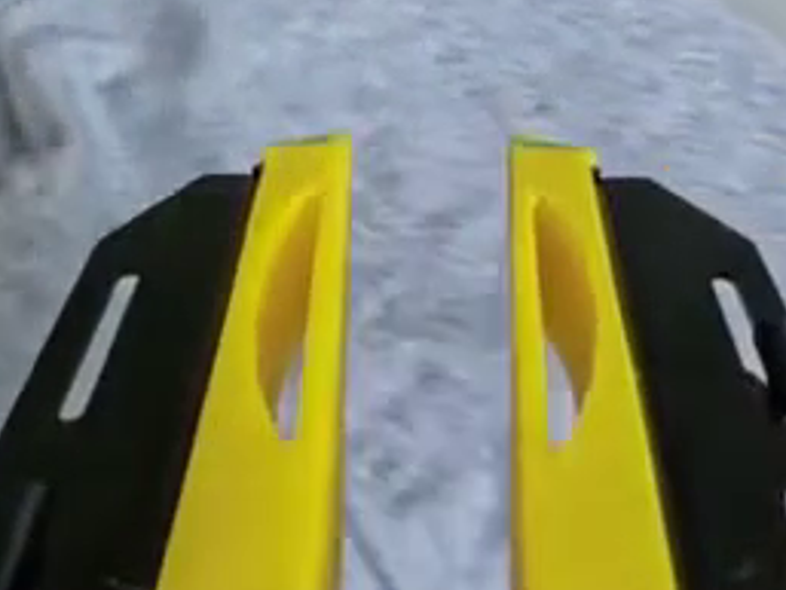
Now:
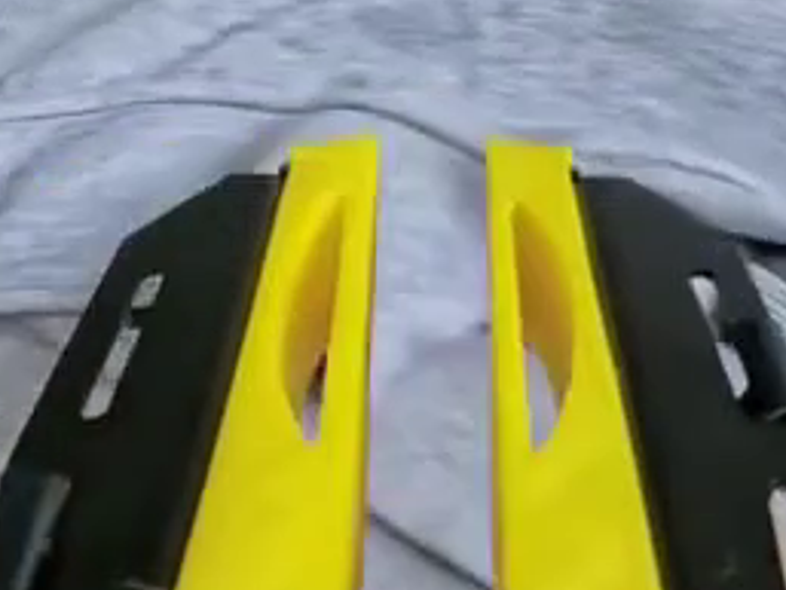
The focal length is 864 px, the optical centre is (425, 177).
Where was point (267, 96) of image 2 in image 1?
hidden
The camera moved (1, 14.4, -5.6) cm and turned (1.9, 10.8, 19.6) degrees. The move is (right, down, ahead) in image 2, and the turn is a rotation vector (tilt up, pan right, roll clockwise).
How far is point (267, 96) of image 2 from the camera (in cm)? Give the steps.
Same point in image 1: hidden, so can't triangulate
Estimated depth ≈ 31.6 cm
